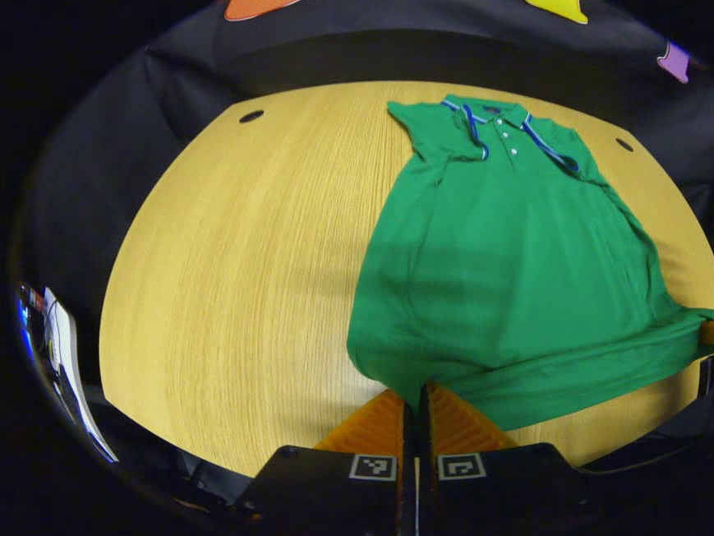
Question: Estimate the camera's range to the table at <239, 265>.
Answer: ~222 millimetres

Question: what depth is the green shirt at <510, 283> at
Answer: ~163 millimetres

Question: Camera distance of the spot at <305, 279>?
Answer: ~202 millimetres

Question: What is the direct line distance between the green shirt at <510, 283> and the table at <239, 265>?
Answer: ~224 millimetres

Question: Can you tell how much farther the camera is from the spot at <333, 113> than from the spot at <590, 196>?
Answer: ~139 millimetres

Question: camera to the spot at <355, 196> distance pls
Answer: ~232 millimetres

